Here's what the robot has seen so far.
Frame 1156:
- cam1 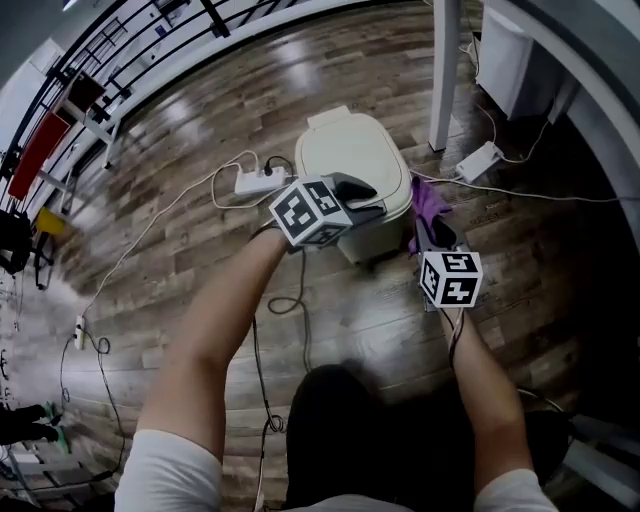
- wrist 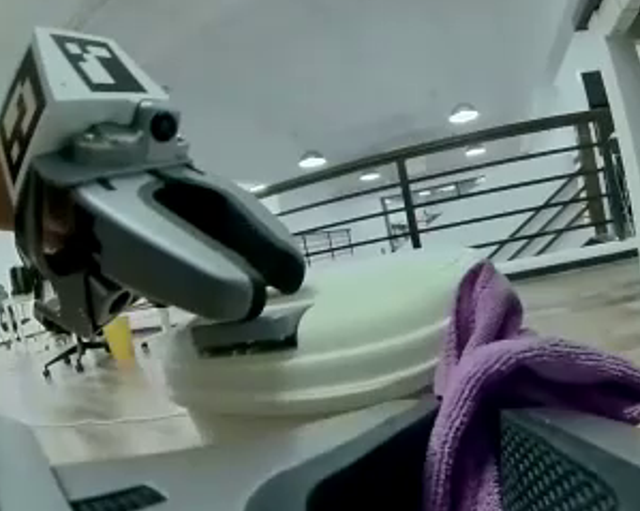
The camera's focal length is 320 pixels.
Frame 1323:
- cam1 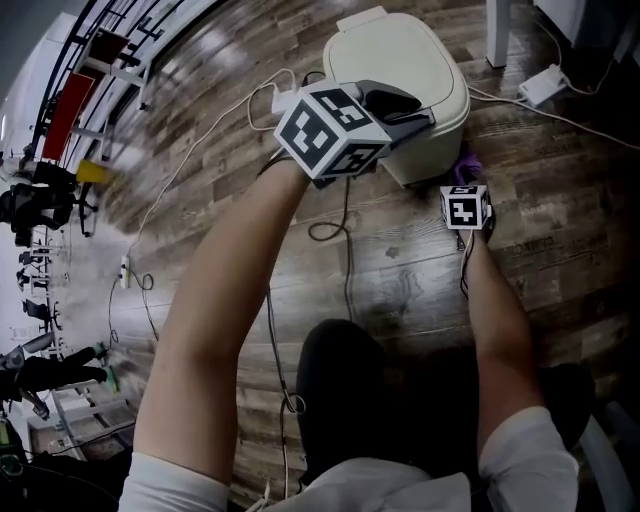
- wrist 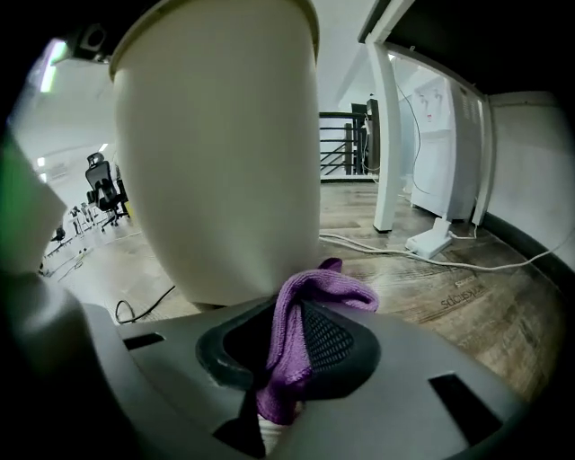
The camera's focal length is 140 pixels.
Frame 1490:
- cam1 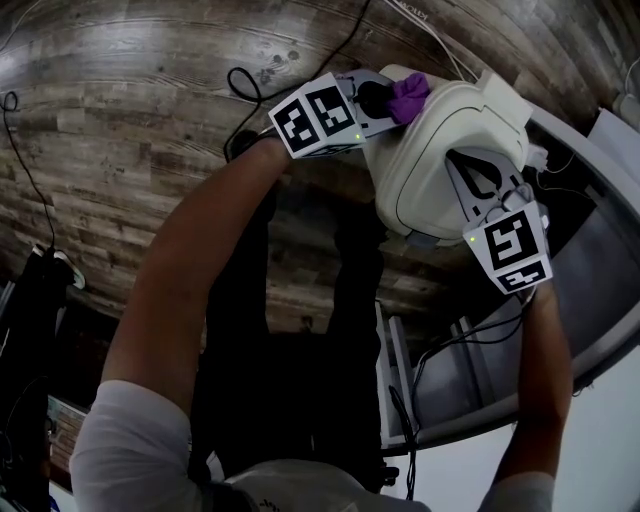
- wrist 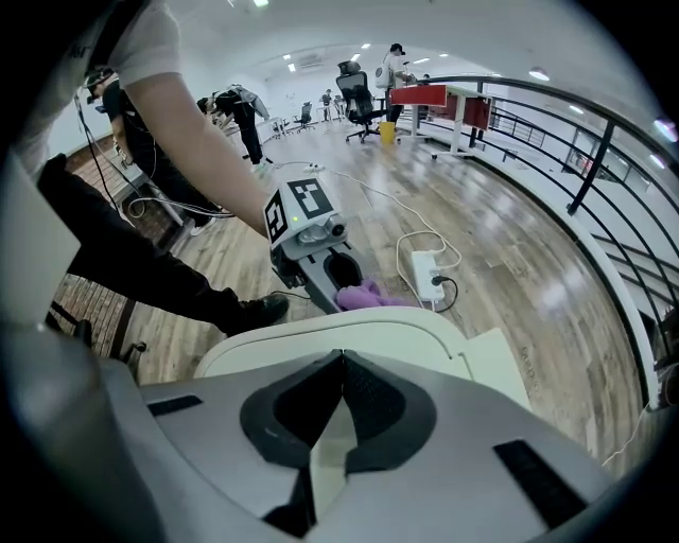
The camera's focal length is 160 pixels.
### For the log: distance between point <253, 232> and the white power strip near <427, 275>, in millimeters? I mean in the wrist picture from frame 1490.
Best guess: 1049 millimeters.

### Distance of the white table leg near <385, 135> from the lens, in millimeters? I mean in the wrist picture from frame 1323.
That's 313 millimeters.

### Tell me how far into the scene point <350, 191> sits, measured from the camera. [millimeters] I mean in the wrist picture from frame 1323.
The camera is 1148 millimeters from point <350, 191>.

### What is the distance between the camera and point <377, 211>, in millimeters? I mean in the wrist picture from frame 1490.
Point <377, 211> sits about 898 millimeters away.

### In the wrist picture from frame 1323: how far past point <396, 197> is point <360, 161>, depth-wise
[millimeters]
By about 1421 millimeters.

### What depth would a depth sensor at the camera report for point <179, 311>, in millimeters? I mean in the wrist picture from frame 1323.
The depth is 210 millimeters.

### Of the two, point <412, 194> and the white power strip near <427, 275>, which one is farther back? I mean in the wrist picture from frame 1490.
Point <412, 194>, by depth.

